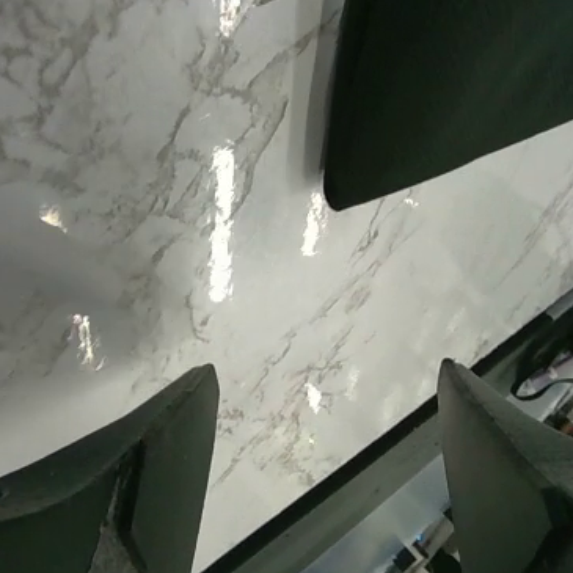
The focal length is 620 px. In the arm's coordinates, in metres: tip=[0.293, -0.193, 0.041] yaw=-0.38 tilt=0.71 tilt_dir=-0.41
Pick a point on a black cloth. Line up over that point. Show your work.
Black cloth: at (456, 0)
Where the gripper would land: (242, 293)
Offset right in the image ~ 0.046 m
Offset up in the image ~ 0.071 m
Image right, in the arm's axes = (cos(yaw), sin(yaw)) = (cos(-0.38), sin(-0.38)) = (0.929, -0.371)
Image up, in the arm's axes = (-sin(yaw), cos(yaw)) = (0.371, 0.929)
Move = offset right * image right + offset up * image up = 0.046 * (0.929, -0.371) + 0.071 * (0.371, 0.929) = (0.069, 0.049) m
New position = tip + move = (0.293, -0.193) + (0.069, 0.049) = (0.362, -0.144) m
Length of the move = sqrt(0.069**2 + 0.049**2) = 0.085 m
Lined up to begin with (within 0.02 m)? 0.085 >= 0.02, so no
